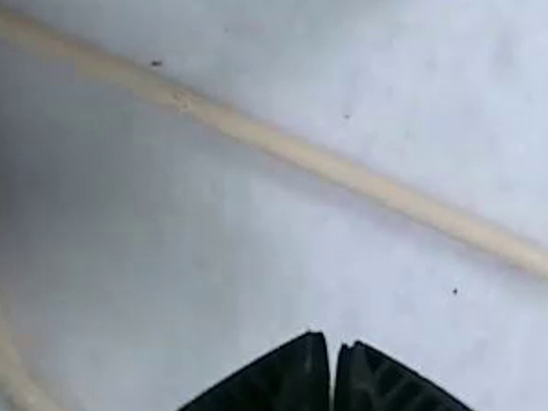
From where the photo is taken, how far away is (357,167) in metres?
0.169

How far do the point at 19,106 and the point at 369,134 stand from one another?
73 mm

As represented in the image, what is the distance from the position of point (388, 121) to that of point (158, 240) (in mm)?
54

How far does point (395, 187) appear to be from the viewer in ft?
0.551

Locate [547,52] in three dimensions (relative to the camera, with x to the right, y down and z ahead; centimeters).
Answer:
(5.5, -3.1, 16.3)

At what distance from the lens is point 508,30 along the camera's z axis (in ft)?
0.541

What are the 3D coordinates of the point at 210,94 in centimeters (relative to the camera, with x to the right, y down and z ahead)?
(-1.3, -2.3, 17.5)

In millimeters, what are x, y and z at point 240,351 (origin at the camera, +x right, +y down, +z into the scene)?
(-7, 31, 174)

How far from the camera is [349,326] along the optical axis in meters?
0.170

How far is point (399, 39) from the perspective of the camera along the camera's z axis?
0.553 feet

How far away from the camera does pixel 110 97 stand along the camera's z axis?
17.9 cm

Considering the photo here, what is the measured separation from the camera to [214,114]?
0.175 metres

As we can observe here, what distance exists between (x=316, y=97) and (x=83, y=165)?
2.00 inches

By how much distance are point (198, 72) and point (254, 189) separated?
0.087 feet

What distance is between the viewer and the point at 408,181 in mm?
168

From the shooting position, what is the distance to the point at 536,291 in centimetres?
16.3

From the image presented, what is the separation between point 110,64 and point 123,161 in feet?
0.065

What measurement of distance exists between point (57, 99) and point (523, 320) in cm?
10.7
